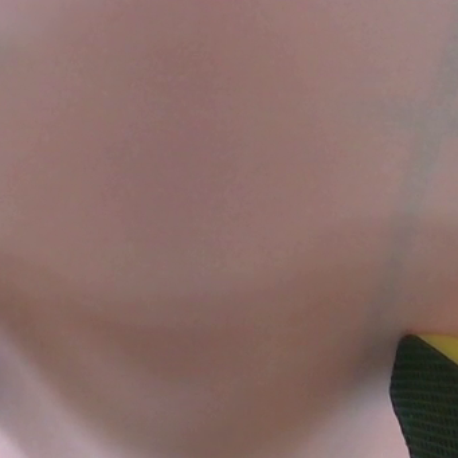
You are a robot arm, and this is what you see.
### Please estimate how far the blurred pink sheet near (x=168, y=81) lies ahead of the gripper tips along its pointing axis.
5 millimeters

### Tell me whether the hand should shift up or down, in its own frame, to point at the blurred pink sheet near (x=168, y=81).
up

